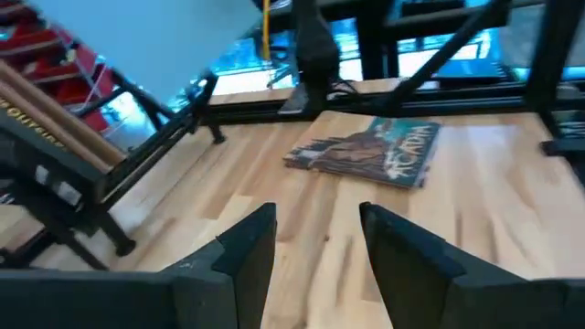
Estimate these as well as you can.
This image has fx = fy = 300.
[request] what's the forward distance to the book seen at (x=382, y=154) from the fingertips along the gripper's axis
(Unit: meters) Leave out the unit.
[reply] 0.334
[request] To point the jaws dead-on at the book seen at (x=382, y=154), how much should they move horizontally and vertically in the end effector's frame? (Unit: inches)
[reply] 4.8 to the right, then 3.2 down
